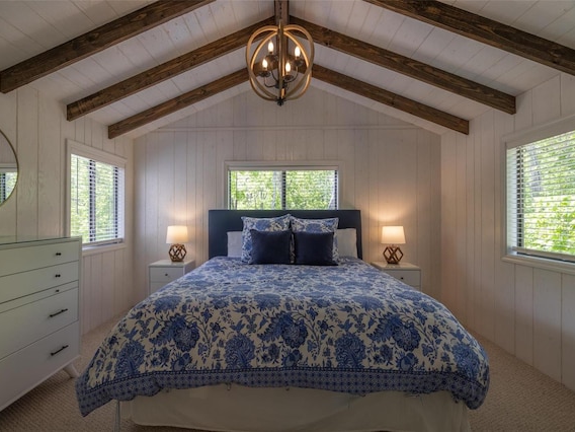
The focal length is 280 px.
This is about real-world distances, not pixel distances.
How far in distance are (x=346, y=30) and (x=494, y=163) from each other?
77.1 inches

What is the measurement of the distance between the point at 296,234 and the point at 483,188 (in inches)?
80.7

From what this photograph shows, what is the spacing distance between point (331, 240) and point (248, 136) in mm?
1907

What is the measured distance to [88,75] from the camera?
2.43m

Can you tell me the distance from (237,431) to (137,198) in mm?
3193

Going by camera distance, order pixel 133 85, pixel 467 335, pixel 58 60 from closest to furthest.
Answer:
pixel 467 335 → pixel 58 60 → pixel 133 85

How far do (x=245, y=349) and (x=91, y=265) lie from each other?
2.47 meters

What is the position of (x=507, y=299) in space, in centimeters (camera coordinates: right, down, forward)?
(207, 79, 274)

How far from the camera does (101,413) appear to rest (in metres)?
1.75

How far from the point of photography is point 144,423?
1.59 metres

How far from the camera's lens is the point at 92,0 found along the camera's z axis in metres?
1.82

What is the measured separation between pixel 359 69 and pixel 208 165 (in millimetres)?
2211

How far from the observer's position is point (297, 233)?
9.54ft

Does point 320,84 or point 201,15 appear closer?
point 201,15

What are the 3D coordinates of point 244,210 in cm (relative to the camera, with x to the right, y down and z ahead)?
(-58, -7, 367)

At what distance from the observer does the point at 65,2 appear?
1.75m

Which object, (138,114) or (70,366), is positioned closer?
(70,366)

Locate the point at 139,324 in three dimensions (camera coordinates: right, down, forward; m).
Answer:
(-0.84, 0.61, 1.53)

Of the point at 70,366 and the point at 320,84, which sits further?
the point at 320,84

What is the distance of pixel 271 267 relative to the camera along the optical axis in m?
2.60

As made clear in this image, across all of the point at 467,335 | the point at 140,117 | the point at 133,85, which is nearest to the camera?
the point at 467,335

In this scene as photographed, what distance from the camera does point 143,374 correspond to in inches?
56.9

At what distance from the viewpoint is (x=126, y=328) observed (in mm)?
1524
